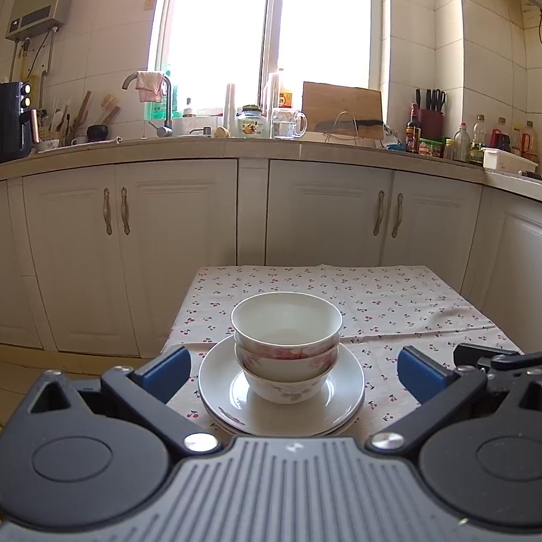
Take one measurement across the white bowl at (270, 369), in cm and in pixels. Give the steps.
Physical size ≈ 9.0 cm
Edge pixels: (239, 363), (332, 363)
Apparent size = 332 − 239 = 93 px
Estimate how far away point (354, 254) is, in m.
1.006
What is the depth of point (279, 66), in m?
1.237
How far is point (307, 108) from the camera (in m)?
1.193
